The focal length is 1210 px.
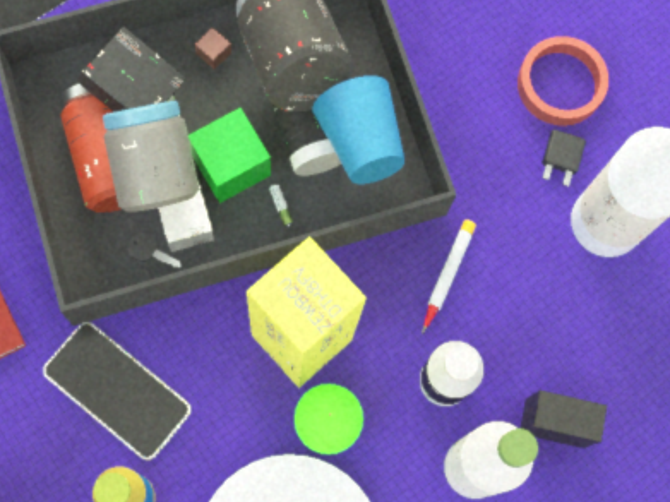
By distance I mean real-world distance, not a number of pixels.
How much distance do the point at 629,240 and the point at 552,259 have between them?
0.092 metres

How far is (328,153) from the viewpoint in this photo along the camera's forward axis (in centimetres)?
121.7

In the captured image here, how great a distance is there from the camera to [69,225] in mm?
1246

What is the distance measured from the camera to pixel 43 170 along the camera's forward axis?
49.55 inches

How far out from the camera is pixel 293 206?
49.66 inches

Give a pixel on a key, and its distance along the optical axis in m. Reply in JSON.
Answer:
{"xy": [148, 249], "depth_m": 1.240}

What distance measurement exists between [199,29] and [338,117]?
0.770ft

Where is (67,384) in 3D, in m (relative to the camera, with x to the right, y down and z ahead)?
(-0.264, 0.132, 1.201)

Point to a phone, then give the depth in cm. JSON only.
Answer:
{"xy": [117, 391], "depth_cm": 120.2}

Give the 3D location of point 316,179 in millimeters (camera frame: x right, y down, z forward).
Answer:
(-20, -76, 1270)

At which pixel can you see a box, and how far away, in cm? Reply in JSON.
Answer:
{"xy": [564, 418], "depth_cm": 115.0}

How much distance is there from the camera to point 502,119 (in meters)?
1.299

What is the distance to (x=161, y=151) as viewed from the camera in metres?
1.132

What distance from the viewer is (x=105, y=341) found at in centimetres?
121.3

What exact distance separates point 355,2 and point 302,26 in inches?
7.60

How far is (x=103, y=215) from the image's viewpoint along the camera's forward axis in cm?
125.0
